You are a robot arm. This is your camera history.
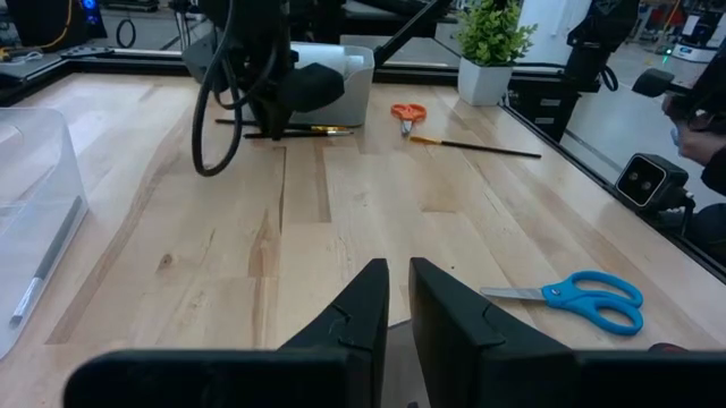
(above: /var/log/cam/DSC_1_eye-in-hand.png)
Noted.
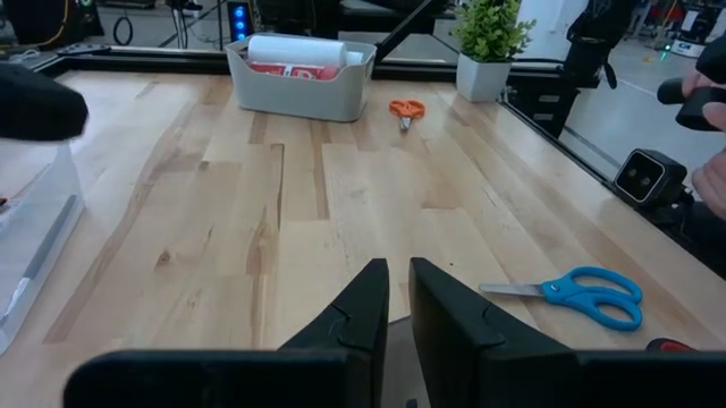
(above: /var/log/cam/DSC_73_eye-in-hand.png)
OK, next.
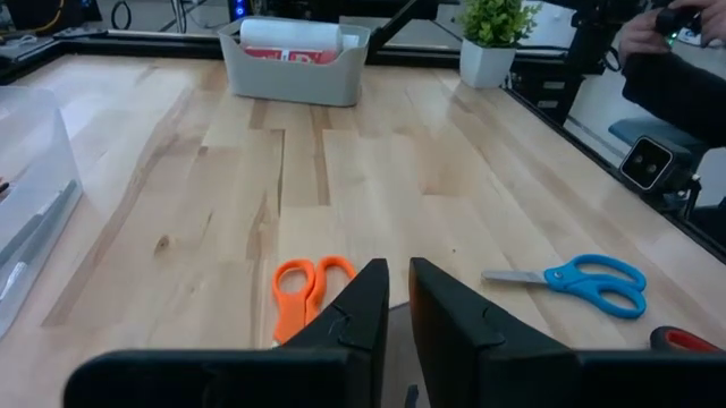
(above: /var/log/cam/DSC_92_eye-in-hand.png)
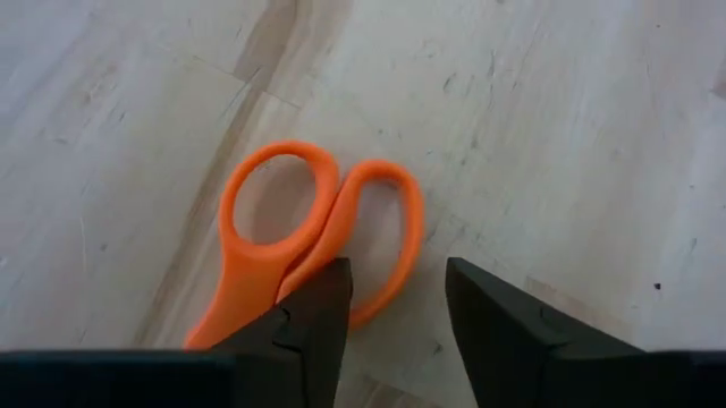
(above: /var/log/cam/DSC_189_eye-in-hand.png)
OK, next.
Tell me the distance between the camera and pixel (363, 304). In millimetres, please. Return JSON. {"value_mm": 101}
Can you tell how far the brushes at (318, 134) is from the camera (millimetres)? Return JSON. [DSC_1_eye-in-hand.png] {"value_mm": 458}
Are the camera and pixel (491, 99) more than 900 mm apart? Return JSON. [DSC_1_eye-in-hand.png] {"value": false}
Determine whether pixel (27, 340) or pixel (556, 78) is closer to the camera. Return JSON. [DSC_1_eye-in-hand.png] {"value": "pixel (27, 340)"}
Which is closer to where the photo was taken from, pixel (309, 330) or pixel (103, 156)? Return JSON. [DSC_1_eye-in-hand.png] {"value": "pixel (309, 330)"}
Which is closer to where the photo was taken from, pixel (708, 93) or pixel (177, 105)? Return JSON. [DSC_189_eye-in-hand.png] {"value": "pixel (177, 105)"}
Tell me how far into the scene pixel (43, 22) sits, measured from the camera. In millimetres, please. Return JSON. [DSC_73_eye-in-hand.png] {"value_mm": 3346}
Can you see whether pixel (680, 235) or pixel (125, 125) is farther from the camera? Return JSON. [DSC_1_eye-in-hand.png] {"value": "pixel (125, 125)"}
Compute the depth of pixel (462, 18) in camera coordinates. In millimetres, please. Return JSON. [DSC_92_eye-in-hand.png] {"value_mm": 593}
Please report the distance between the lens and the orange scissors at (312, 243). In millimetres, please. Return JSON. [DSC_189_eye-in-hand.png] {"value_mm": 97}
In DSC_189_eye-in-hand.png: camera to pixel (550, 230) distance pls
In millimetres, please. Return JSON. {"value_mm": 108}
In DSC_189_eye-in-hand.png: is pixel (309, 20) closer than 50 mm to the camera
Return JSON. {"value": false}
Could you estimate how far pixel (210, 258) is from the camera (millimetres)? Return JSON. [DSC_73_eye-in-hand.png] {"value_mm": 268}
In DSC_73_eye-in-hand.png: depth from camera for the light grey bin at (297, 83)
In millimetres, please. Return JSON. {"value_mm": 490}
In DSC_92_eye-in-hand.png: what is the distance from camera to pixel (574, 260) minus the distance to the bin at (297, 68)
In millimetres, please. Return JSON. {"value_mm": -207}
